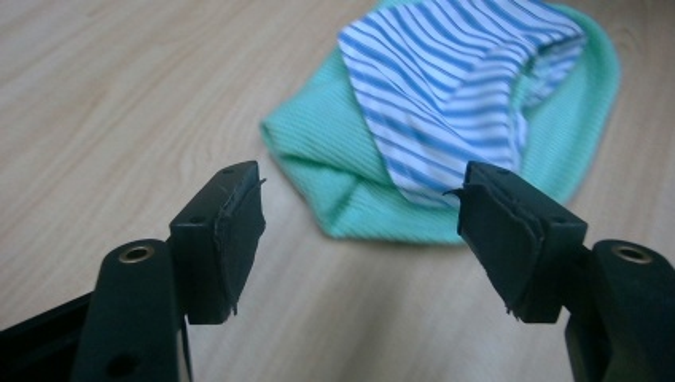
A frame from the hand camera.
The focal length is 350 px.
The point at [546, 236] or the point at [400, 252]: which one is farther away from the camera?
the point at [400, 252]

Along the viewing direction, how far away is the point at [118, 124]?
18.5 cm

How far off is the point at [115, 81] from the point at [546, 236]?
22.8 cm

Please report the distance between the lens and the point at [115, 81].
20.0 cm

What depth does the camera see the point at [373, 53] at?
16.8 cm

